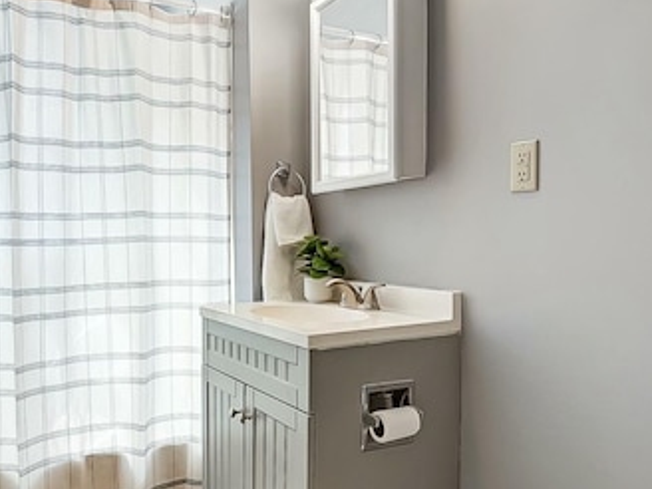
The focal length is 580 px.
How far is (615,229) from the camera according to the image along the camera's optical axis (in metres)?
1.28

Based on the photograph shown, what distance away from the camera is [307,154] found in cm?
220

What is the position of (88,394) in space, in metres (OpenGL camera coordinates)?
(-0.84, -0.53, -1.93)

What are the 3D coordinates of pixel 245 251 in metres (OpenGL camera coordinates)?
(-0.31, -0.03, -2.14)

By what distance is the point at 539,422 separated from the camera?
4.73 ft

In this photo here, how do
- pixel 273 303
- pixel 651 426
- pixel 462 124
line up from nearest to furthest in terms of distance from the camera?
pixel 651 426, pixel 462 124, pixel 273 303

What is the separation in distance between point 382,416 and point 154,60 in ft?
4.77

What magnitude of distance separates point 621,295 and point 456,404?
538mm

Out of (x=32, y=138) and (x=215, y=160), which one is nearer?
(x=32, y=138)

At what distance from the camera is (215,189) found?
7.09 feet

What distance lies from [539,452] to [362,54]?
119 centimetres

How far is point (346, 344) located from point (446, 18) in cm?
93

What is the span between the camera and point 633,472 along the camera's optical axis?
1.27m

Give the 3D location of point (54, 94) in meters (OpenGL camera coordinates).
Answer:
(-0.92, 0.51, -1.83)

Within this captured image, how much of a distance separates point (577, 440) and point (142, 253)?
1.44 m

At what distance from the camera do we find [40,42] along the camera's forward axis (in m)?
1.81

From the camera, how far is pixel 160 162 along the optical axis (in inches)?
80.7

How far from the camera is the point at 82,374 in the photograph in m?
1.91

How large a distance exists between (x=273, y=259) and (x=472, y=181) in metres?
0.76

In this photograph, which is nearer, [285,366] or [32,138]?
[285,366]

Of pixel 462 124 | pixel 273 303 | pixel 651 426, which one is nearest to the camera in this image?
pixel 651 426

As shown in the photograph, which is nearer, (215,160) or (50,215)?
(50,215)

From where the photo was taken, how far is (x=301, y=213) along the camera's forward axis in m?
2.04
